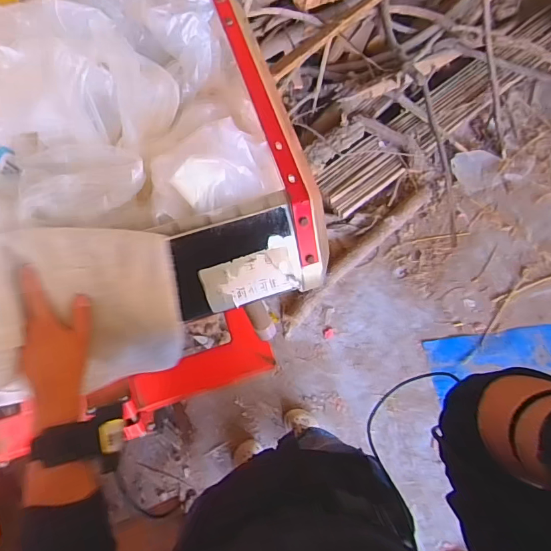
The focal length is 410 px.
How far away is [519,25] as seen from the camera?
1.790 metres

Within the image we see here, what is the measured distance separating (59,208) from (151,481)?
1126 mm

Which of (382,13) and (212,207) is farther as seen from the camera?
(382,13)

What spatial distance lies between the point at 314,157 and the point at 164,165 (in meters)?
1.054

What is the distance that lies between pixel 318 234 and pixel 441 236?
1.121m

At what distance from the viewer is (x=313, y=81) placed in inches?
60.09

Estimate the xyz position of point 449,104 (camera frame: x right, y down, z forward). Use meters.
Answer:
(0.698, -0.689, 1.605)

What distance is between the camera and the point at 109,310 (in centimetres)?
47.2

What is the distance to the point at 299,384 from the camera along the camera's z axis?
54.85 inches

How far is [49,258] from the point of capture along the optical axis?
0.423m

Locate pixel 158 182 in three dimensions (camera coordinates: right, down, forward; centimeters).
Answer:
(-14.0, -11.1, 47.2)

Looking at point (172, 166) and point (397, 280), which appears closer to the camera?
point (172, 166)

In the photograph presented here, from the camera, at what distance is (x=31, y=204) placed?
0.454 m

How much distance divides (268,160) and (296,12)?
3.522 feet

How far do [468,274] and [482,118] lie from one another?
670 millimetres

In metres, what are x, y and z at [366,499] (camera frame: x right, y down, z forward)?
(0.105, 0.257, 0.489)

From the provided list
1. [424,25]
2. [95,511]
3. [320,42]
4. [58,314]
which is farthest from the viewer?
[424,25]

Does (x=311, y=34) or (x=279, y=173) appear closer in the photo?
(x=279, y=173)

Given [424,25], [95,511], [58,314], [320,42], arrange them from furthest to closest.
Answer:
1. [424,25]
2. [320,42]
3. [58,314]
4. [95,511]

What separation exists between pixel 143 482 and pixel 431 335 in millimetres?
1062

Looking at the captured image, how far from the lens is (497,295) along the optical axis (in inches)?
56.23

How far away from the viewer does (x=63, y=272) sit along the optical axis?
430 mm

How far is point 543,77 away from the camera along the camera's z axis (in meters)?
1.751
